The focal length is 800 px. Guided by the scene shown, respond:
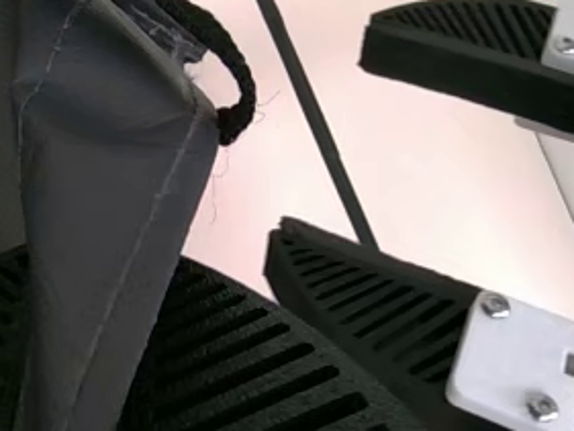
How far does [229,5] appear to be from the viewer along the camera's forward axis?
0.523m

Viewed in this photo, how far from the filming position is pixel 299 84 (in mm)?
555

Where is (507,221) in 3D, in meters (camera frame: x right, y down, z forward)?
(0.181, 0.005, 0.706)

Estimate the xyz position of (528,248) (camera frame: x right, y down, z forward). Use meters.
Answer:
(0.200, 0.027, 0.720)

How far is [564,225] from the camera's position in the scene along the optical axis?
30.68 inches

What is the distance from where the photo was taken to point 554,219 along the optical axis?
0.766 metres

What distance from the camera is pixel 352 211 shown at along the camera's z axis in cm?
56.2

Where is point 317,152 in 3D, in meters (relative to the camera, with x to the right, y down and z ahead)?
(0.019, -0.043, 0.551)

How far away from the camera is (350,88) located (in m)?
0.596

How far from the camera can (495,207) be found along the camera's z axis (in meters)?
0.699

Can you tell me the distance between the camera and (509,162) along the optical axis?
0.737m

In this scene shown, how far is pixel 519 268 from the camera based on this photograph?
2.296 feet
